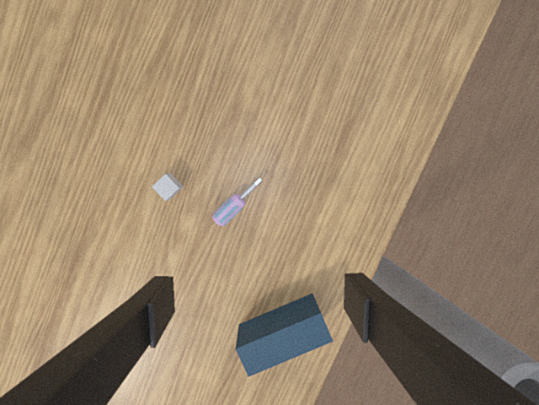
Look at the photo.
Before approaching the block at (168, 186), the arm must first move 0.117 m left and 0.017 m up.
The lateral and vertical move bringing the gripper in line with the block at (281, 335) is 0.027 m right and 0.165 m down.
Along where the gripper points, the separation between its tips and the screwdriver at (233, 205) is 0.280 m.
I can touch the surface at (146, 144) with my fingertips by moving 0.151 m left, 0.071 m up and 0.304 m forward.
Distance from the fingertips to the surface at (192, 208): 0.315 m.
